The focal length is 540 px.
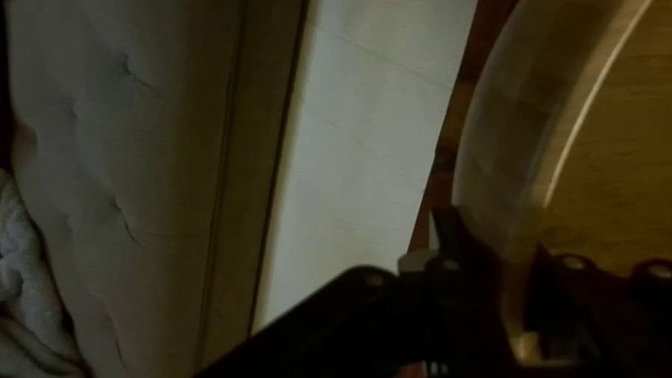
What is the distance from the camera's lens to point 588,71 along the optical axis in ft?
0.367

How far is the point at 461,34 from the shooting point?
1.305 ft

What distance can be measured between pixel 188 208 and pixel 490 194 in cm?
50.5

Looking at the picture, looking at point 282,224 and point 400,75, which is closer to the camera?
point 400,75

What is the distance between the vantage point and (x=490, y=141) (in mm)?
139

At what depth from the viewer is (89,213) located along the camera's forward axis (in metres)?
0.673

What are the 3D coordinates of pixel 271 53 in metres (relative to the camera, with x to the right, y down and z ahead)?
(-0.068, -0.146, 0.580)

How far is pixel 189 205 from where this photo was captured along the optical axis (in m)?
0.601

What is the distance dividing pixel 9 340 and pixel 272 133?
0.450 m

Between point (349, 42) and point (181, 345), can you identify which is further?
point (181, 345)

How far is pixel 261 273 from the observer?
715 mm

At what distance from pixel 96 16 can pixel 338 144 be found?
11.56 inches

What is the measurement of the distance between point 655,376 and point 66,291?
78.5cm

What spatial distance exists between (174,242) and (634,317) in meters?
0.567

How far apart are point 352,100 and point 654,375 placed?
45.8 cm

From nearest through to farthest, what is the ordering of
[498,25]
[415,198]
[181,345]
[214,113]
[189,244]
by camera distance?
[498,25] < [415,198] < [214,113] < [189,244] < [181,345]

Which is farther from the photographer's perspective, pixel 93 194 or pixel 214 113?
pixel 93 194

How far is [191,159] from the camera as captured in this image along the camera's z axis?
57.8cm

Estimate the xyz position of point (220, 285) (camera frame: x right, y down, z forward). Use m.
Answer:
(-0.140, 0.119, 0.679)

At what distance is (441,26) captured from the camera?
41.5 cm

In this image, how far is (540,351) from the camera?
0.128m

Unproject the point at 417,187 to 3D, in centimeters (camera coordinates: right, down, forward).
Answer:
(6.9, -0.1, 44.7)

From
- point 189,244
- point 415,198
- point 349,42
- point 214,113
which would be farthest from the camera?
point 189,244
